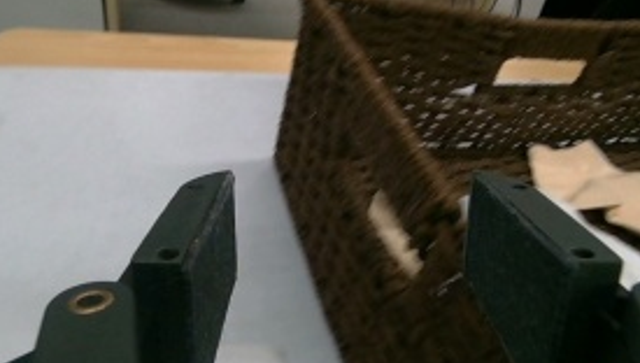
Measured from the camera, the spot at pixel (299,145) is 30.2 cm away.
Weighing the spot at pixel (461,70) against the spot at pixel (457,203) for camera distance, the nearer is the spot at pixel (457,203).
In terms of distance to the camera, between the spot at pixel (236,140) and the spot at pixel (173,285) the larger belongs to the spot at pixel (236,140).
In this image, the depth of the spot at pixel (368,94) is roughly 21.3 cm.
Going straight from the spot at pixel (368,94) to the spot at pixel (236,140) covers 17.3 cm.
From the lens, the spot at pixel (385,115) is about 20.2 cm away.
